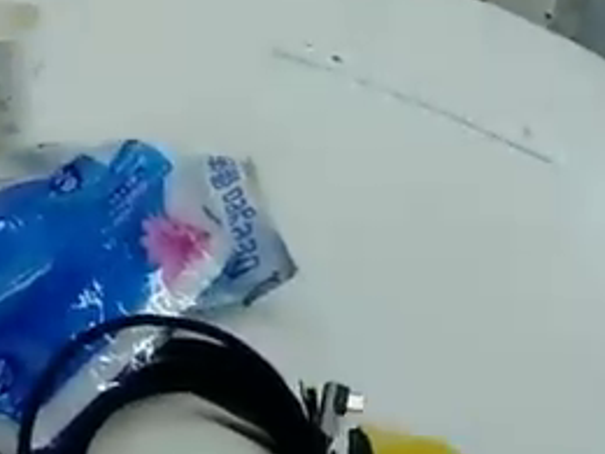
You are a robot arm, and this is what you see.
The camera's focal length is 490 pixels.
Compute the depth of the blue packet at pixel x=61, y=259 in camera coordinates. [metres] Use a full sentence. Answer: Relative to the camera, the blue packet at pixel x=61, y=259 sits at a depth of 0.165 metres.
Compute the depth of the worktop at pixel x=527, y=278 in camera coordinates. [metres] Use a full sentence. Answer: Relative to the camera, the worktop at pixel x=527, y=278 sits at a depth of 0.288 metres.
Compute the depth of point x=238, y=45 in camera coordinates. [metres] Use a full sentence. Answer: Relative to the camera, point x=238, y=45 sits at a depth of 0.451 metres.
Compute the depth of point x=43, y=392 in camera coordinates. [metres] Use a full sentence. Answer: Relative to the camera, point x=43, y=392 sits at a depth of 0.145 metres.
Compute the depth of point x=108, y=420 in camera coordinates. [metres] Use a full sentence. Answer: Relative to the camera, point x=108, y=420 sits at a depth of 0.167 metres.
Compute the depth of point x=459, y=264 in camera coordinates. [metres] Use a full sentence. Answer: Relative to the camera, point x=459, y=264 sits at a depth of 0.282 metres.
